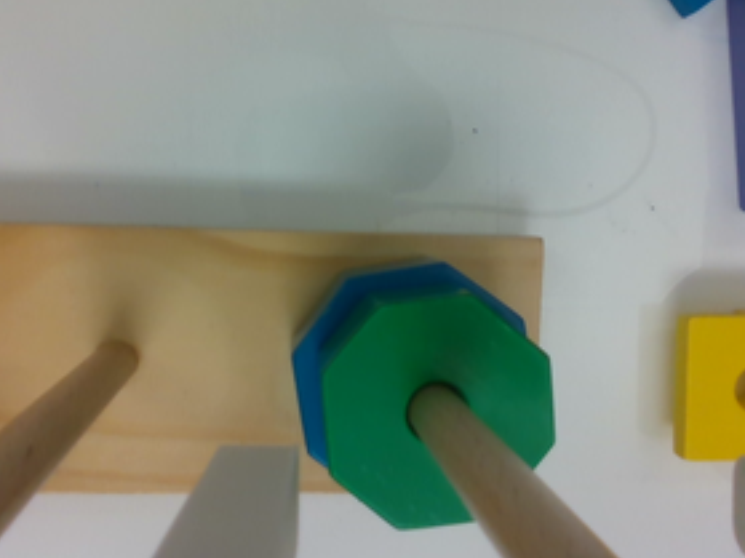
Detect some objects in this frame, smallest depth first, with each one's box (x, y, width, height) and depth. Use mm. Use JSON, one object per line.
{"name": "green octagonal block", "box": [323, 288, 232, 241], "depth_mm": 210}
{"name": "blue block", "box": [294, 262, 232, 205], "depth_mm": 239}

